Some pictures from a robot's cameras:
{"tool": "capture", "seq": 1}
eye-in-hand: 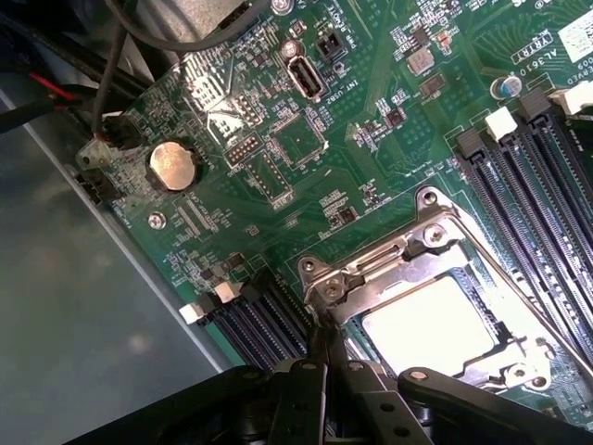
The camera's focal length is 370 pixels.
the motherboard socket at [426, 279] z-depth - 0.142m
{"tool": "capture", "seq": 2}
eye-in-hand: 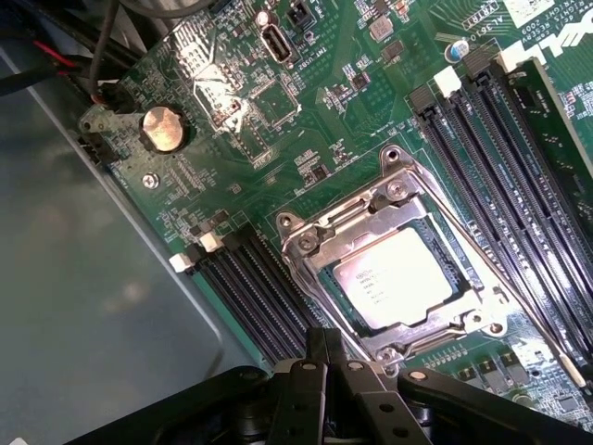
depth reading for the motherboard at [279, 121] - 0.158m
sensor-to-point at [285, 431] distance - 0.073m
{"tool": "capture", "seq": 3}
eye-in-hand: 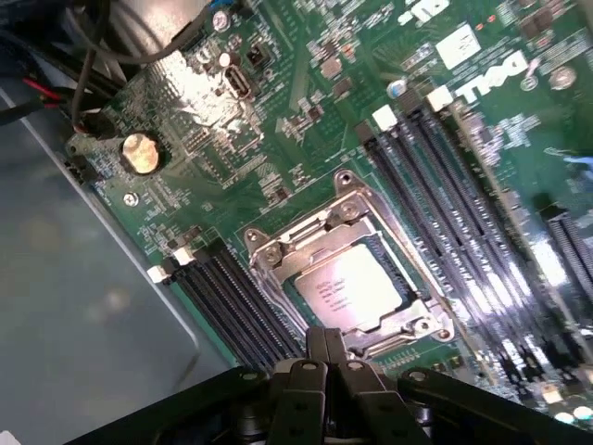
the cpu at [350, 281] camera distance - 0.178m
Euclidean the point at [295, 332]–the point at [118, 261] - 0.103m
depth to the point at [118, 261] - 0.193m
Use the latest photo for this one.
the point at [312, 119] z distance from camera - 0.164m
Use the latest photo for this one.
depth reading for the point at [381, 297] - 0.178m
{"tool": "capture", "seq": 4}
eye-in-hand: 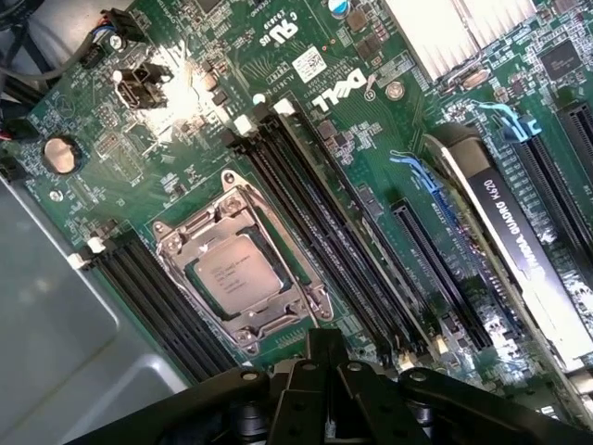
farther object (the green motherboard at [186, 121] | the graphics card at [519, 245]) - The green motherboard
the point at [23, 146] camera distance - 0.217m
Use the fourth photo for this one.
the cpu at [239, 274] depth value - 0.206m
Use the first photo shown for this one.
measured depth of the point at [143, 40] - 0.102m
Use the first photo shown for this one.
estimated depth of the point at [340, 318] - 0.154m
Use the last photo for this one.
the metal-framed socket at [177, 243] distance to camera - 0.210m
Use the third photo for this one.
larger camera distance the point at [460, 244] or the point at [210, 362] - The point at [210, 362]
